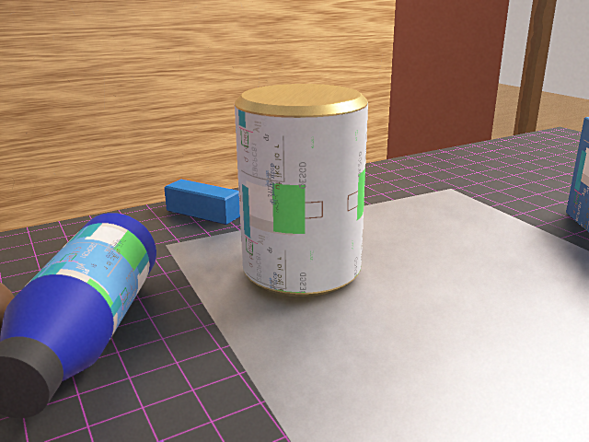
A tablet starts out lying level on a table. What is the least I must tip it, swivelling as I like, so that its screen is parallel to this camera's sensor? 67°
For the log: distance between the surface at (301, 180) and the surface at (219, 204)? 138 mm
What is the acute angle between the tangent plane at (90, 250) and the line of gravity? 77°
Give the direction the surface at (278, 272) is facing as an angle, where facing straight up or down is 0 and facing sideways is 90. 90°
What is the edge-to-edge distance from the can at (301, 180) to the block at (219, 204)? 53 mm
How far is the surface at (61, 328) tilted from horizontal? 48°
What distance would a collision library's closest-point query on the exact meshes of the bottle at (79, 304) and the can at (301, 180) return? 51 mm
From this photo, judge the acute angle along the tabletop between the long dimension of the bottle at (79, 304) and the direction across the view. 87°
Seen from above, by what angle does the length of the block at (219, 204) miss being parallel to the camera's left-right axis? 30°
